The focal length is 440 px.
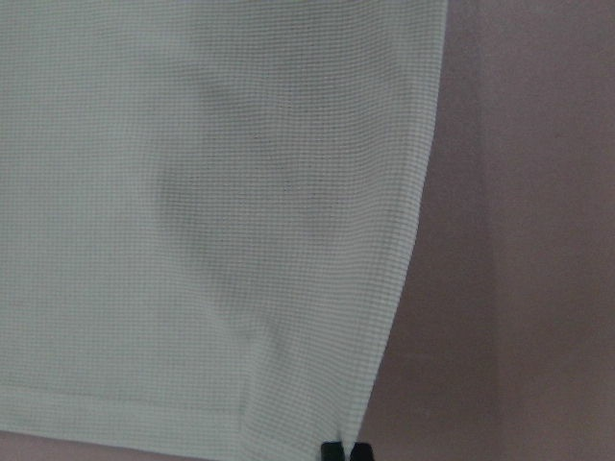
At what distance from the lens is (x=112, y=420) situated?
201mm

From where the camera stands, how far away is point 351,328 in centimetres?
16.2

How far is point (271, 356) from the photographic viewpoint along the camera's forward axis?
187 mm

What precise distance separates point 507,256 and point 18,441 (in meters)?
0.236

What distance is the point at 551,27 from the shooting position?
18.3 cm

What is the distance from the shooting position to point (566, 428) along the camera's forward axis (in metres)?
0.179

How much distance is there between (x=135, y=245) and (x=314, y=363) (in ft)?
0.314

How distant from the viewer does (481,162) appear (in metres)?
0.185

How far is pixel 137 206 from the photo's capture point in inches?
7.86

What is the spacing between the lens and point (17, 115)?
0.686ft

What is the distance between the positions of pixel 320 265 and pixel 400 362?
53mm

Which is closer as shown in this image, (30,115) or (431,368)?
(431,368)

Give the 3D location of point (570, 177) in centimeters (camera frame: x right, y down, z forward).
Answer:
(10.7, -2.1, 18.1)

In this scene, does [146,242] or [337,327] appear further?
[146,242]

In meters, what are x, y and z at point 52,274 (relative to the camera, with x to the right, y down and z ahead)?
(-0.119, 0.021, 0.205)

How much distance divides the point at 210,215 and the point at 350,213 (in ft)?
0.203

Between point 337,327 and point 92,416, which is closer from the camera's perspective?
point 337,327

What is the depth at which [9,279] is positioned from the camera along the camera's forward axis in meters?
0.207

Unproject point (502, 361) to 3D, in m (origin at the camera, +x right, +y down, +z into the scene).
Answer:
(0.080, 0.055, 0.183)

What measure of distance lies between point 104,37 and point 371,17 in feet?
0.399

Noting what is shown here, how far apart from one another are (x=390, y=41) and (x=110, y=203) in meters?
0.143
